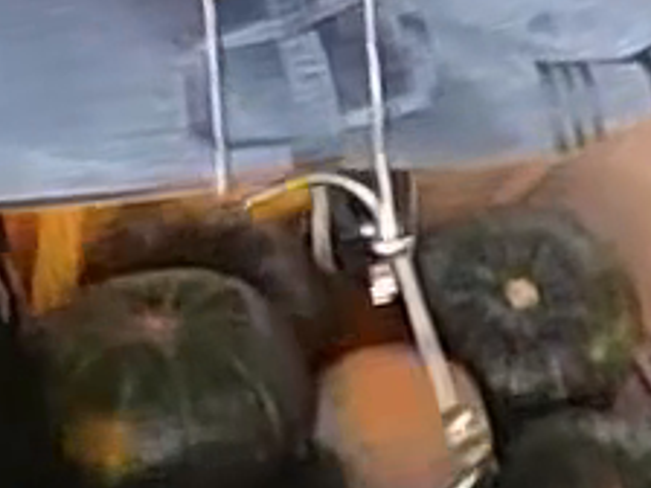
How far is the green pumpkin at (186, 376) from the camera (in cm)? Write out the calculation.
Edge pixels: (40, 374), (309, 374)
Actual size ≈ 9.4 cm
Apparent size = 309 - 40 = 269 px
Focal length ≈ 1660 px
Distance from the camera = focal length × actual size / apparent size = 1660 × 9.4 / 269 = 58.0 cm
